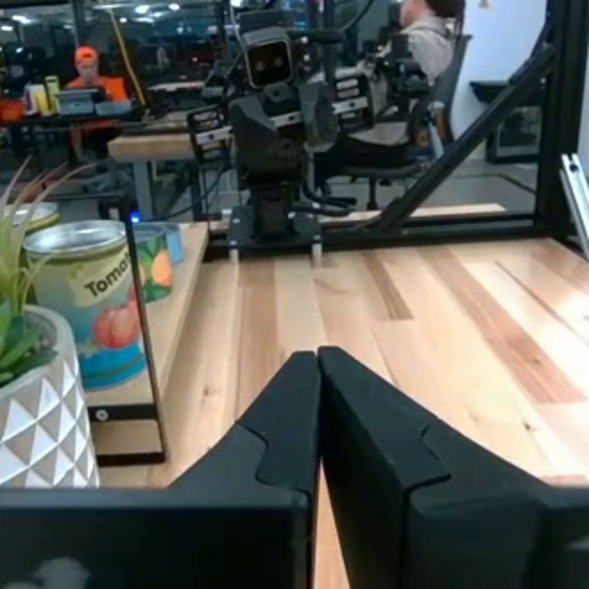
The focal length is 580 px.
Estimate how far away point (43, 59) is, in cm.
343.7
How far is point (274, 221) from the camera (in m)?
0.754
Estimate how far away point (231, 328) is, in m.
0.566
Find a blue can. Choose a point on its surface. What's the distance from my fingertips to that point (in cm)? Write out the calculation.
Where the fingertips would meet: pixel (313, 374), depth ≈ 11.0 cm
Blue can: pixel (85, 283), depth ≈ 35.9 cm
Ahead = object depth − fingertip depth = 35.9 − 11.0 = 24.9 cm
Right of the fingertips ≈ -11.8 cm
Down from the fingertips ≈ -1.3 cm
Total distance = √(ahead² + right² + down²) = √(24.9² + (-11.8)² + (-1.3)²) = 27.6 cm
